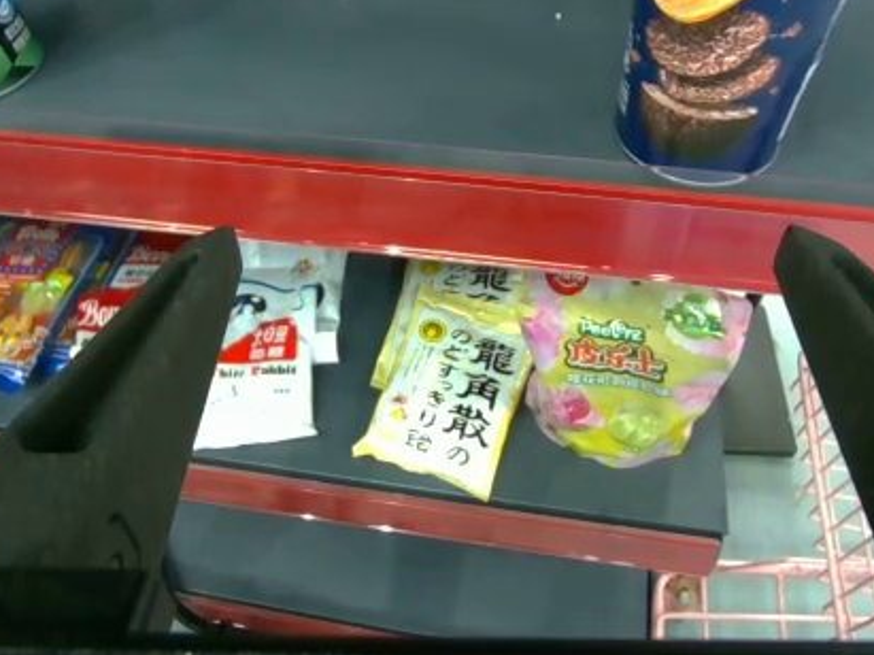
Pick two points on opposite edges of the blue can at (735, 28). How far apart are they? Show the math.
Actual size ≈ 5.9 cm
Edge pixels: (634, 12), (823, 42)
Apparent size = √((823 - 634)² + (42 - 12)²) = 191 px
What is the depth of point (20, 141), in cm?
28.6
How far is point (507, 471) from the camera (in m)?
0.61
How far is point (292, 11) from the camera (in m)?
0.35
